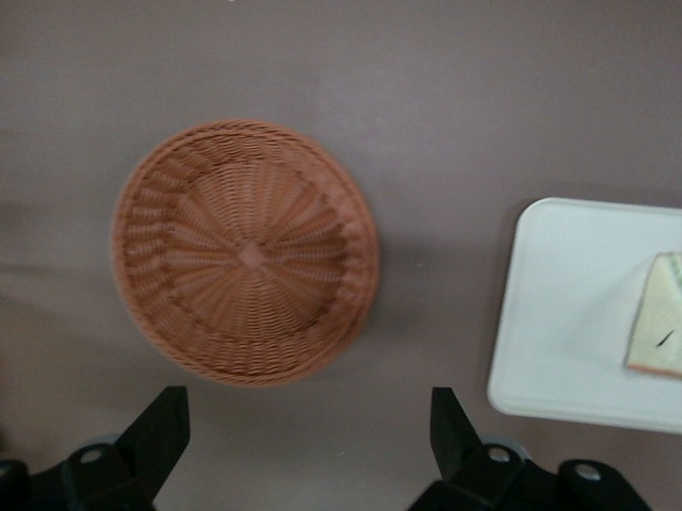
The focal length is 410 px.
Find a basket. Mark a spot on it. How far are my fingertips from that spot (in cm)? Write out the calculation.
Where the fingertips would meet: pixel (313, 393), depth: about 16.3 cm
Basket: pixel (245, 247), depth: about 48.3 cm
Ahead = object depth - fingertip depth = 48.3 - 16.3 = 32.0 cm
Right of the fingertips: about -10.3 cm
Down from the fingertips: about -6.8 cm
Distance = sqrt(ahead^2 + right^2 + down^2) = sqrt(32.0^2 + (-10.3)^2 + (-6.8)^2) = 34.3 cm
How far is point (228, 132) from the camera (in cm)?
41.9
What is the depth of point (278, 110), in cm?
46.2
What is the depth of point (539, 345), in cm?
49.3
